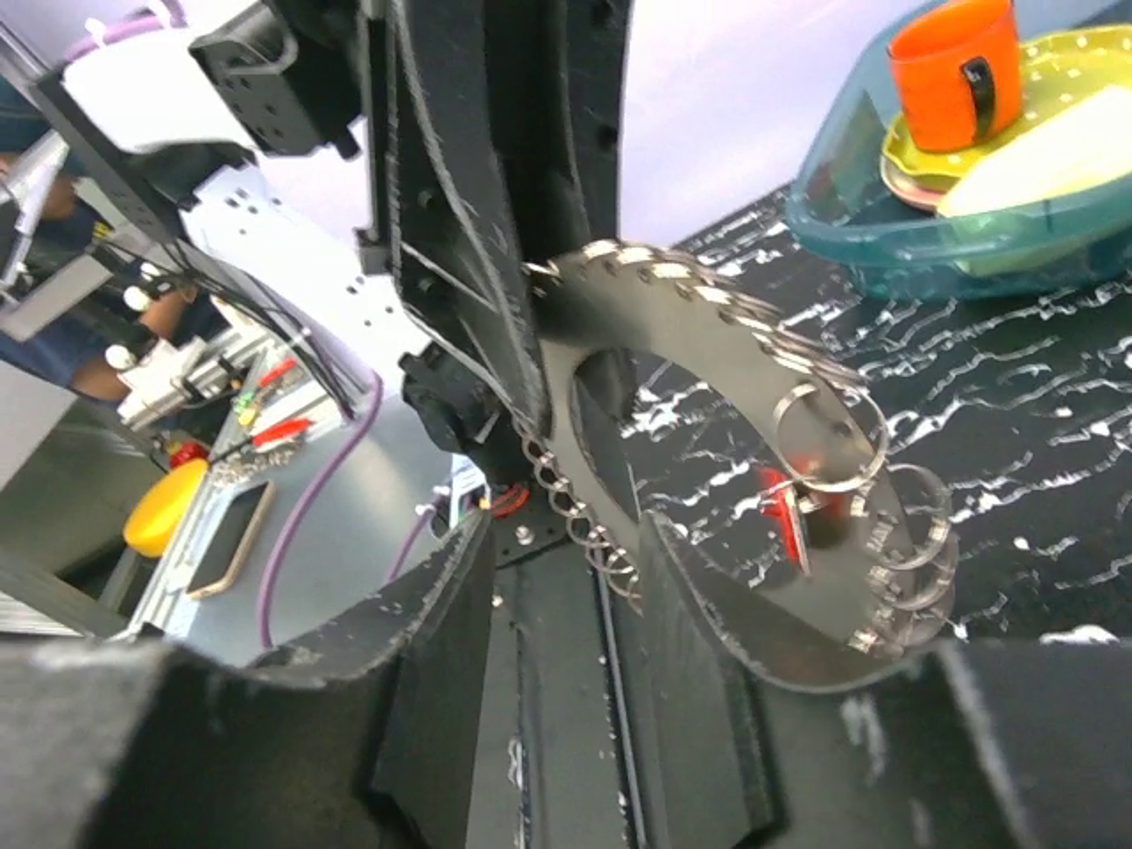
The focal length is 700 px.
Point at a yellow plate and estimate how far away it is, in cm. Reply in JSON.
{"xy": [151, 526], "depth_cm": 221.0}
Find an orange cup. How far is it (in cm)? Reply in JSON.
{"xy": [957, 71], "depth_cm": 50.4}
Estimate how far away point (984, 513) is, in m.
0.369
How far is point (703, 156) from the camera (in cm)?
72.6
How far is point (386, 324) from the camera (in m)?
0.502
